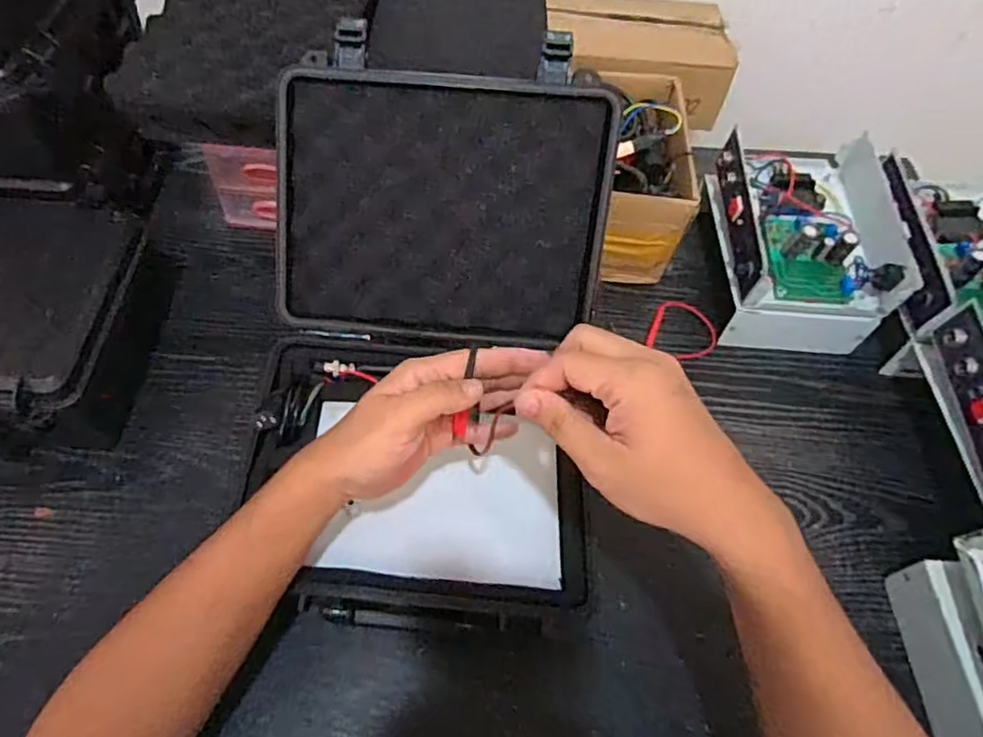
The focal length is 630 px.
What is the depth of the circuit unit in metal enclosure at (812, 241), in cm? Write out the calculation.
Endpoints: (850, 141), (849, 354)
Actual size ≈ 23.0 cm
Size in pixels = sqrt((850 - 849)^2 + (354 - 141)^2) = 213 px
Distance from the camera = focal length * actual size / size in pixels = 630 * 23.0 / 213 = 68.0 cm
